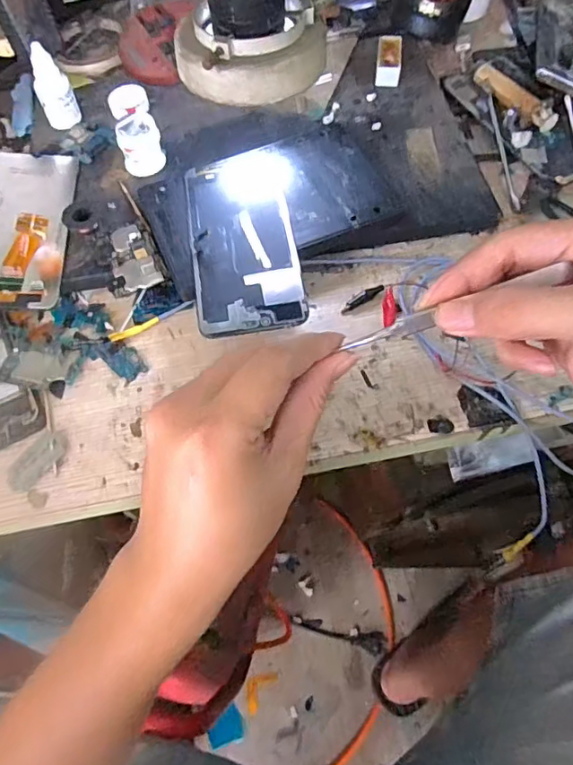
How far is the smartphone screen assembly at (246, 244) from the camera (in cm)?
39.8
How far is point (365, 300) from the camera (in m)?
0.403
